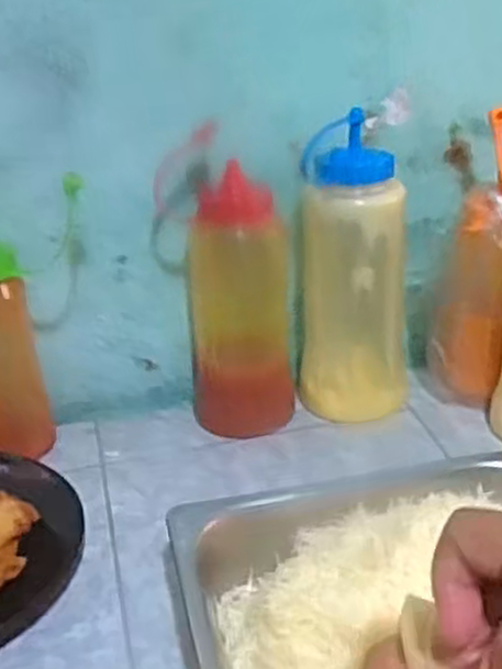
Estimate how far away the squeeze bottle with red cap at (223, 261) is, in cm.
68.1
